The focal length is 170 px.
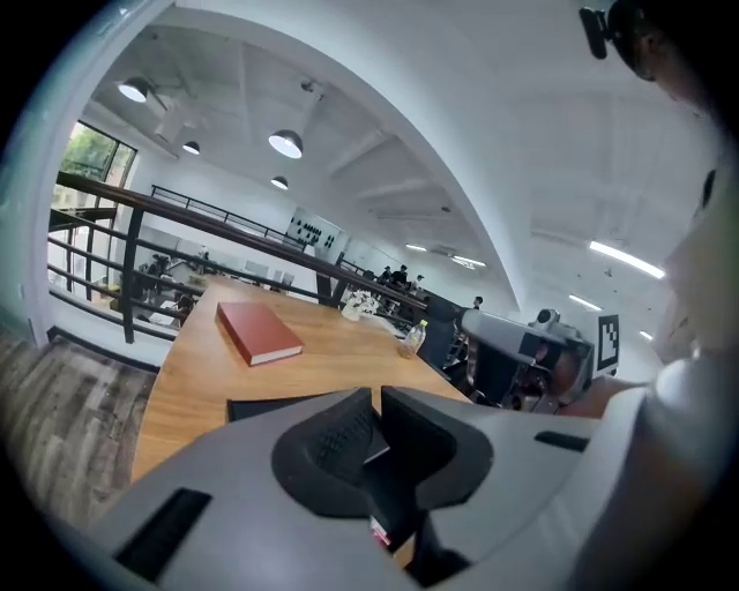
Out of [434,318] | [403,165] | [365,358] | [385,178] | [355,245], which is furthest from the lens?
[355,245]

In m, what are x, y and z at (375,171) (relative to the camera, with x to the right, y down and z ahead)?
(0.079, -3.364, 4.001)

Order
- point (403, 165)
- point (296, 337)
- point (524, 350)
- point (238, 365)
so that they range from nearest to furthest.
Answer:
point (524, 350)
point (238, 365)
point (296, 337)
point (403, 165)

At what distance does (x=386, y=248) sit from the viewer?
6.565m

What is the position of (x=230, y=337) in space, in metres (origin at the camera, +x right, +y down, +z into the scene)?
(-0.374, 0.103, 0.377)

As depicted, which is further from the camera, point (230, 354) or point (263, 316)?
point (263, 316)

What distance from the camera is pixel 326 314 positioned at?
89.3 cm

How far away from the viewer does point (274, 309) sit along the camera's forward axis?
0.656 metres

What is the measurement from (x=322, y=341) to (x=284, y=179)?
535.1 centimetres

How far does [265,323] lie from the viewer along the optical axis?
0.469 metres

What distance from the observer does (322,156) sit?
4015 mm

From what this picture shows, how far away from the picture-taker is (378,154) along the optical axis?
10.792 ft

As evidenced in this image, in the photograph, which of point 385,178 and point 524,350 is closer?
point 524,350

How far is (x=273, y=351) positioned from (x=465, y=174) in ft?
6.426

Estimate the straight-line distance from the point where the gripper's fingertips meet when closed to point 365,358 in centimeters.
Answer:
57.5

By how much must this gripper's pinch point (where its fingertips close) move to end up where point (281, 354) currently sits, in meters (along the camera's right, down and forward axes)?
(-0.251, 0.097, 0.309)

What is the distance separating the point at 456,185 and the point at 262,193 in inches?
240.33

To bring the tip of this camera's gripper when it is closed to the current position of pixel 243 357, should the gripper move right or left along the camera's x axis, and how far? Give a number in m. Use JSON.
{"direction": "left", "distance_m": 0.317}

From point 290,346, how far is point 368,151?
4.525m

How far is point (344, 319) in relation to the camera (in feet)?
3.155

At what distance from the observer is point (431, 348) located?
132.8 cm

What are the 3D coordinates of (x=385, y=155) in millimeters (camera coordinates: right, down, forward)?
(273, -3207, 3241)

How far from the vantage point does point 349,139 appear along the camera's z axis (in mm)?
3051

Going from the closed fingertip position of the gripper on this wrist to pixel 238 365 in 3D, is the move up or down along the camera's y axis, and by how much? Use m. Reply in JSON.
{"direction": "down", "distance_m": 0.098}

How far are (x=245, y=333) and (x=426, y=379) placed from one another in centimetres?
69.3

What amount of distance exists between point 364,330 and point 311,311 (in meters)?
0.300

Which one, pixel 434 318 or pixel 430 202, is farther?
pixel 430 202
